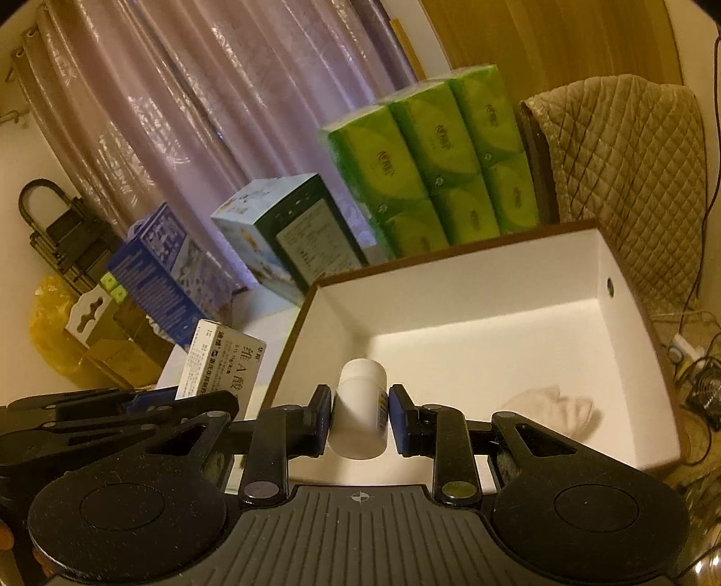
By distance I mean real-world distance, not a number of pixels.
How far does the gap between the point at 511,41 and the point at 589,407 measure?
52.2 centimetres

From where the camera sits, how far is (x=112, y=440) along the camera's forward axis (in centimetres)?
9.9

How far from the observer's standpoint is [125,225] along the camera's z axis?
1600 mm

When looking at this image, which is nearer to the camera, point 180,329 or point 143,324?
point 180,329

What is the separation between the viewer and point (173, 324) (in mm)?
572

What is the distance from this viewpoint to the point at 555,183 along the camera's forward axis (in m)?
0.454

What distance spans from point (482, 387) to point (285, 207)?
34.8 cm

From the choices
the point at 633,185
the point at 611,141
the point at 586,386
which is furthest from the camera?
the point at 633,185

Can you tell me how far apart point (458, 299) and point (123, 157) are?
177.7 centimetres

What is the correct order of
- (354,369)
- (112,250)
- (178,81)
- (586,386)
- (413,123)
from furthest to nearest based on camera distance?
1. (112,250)
2. (178,81)
3. (413,123)
4. (586,386)
5. (354,369)

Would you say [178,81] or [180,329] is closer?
[180,329]

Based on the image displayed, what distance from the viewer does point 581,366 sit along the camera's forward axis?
0.992 feet

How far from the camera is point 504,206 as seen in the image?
444mm

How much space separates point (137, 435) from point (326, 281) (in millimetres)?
325

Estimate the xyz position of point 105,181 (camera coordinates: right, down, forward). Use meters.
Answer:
(-1.416, -0.730, 1.389)

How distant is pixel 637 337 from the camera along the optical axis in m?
0.209

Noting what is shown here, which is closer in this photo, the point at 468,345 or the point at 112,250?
the point at 468,345

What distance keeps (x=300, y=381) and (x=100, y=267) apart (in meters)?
1.876

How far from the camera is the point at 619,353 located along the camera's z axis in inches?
10.58

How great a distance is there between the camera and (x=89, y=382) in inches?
51.51

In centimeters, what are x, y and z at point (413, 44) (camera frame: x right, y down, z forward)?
(13.2, -65.1, 62.5)

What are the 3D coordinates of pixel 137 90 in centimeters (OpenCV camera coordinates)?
(-101.3, -101.4, 104.3)

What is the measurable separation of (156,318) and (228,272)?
50.05 inches
